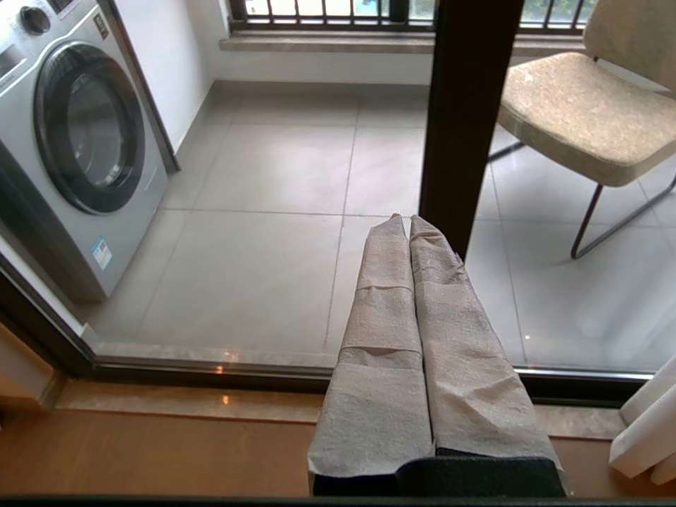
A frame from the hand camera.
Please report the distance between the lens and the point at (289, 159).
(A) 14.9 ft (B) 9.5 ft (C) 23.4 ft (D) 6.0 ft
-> (D) 6.0 ft
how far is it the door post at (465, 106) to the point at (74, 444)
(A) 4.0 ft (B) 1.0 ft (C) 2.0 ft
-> (A) 4.0 ft
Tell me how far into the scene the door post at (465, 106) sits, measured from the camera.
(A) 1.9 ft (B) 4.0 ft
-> (A) 1.9 ft
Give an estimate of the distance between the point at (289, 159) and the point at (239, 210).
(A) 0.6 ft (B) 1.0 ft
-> (B) 1.0 ft
